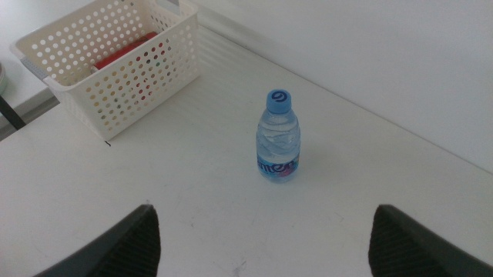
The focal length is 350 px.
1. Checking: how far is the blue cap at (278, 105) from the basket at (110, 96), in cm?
Close to 27.5 cm.
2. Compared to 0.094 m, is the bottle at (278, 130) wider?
nope
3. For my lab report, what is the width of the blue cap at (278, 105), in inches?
Best guess: 1.1 in.
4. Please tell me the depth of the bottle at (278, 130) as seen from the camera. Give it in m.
Looks like 0.455 m.
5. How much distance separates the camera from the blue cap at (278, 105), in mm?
425 mm, roughly.
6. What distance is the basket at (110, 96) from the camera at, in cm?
Approximately 54.1 cm.
